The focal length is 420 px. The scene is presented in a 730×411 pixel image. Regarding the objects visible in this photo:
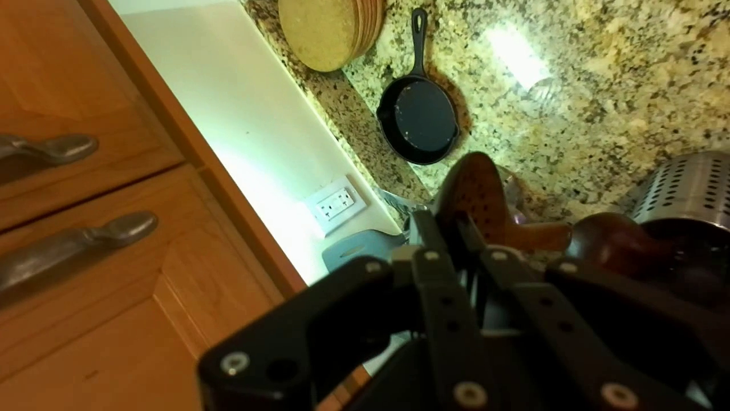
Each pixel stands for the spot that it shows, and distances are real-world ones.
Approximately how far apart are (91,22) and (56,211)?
5.43 inches

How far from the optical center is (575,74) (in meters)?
0.557

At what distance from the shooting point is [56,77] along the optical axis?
22.6cm

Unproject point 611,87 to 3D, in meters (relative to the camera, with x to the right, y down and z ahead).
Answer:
(0.313, -0.153, 0.537)

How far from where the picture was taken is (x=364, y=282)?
0.365 ft

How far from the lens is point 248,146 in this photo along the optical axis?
0.658 meters

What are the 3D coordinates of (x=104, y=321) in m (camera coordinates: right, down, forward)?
(-0.123, 0.054, 0.195)

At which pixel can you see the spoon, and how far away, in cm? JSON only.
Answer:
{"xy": [482, 197], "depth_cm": 18.2}

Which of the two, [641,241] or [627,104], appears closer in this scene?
[641,241]

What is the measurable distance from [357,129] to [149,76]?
1.695ft

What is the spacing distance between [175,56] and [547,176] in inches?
23.82

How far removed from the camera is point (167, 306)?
212mm

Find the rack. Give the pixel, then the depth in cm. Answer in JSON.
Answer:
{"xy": [693, 188], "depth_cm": 42.9}

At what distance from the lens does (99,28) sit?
0.271 metres

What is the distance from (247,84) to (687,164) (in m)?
0.632

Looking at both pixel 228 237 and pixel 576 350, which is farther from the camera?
pixel 228 237

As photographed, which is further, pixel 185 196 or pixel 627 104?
pixel 627 104

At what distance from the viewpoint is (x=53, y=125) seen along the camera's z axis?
0.705ft

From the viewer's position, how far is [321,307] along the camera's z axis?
0.101m
